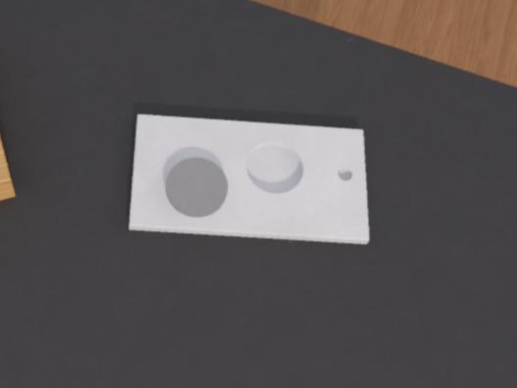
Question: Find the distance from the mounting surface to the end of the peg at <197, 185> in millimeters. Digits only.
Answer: 6

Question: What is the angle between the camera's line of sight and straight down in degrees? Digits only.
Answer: 25

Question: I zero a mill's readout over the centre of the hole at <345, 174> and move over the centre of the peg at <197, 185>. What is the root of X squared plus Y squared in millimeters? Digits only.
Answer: 111

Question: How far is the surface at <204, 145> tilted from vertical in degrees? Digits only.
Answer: 90

